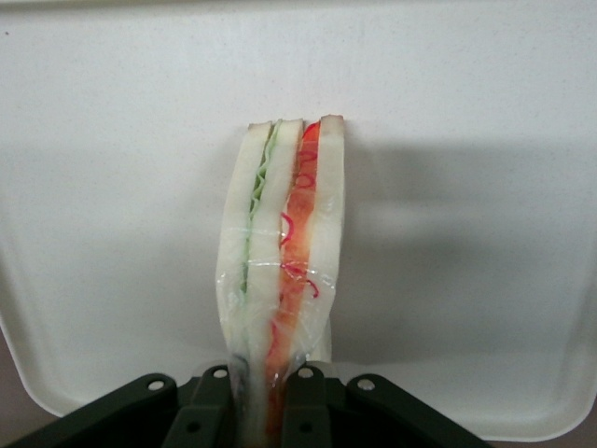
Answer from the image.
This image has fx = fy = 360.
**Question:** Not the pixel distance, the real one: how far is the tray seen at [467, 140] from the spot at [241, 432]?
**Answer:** about 6.5 inches

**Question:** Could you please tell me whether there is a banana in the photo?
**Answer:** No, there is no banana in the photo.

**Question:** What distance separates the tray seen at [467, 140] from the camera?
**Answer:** about 7.2 inches

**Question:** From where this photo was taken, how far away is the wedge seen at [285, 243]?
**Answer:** about 5.3 inches

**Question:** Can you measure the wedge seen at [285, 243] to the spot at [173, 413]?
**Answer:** about 2.6 inches

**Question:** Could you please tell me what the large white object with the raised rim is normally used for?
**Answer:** Holding or carrying items

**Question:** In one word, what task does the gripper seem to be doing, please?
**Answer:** Grasping

